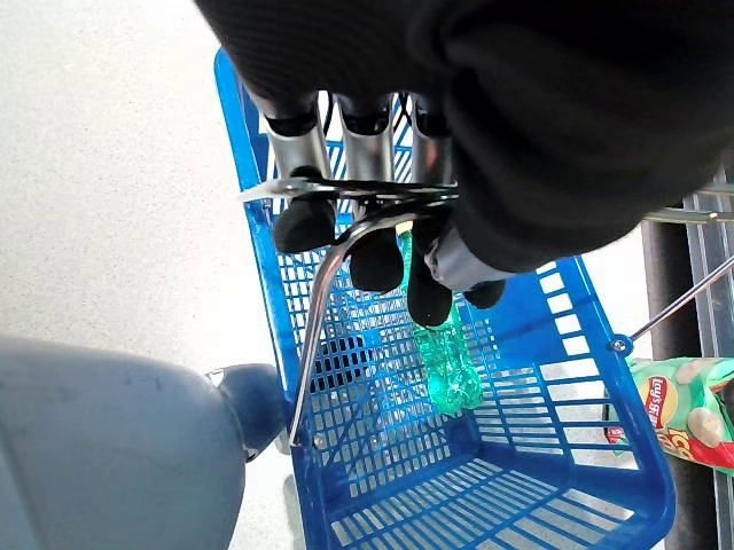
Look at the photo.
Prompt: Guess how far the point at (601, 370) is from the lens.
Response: 0.340 m

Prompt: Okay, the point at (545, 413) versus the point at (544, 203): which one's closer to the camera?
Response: the point at (544, 203)

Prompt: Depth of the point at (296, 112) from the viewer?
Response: 0.119 m

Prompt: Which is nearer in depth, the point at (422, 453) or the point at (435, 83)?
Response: the point at (435, 83)

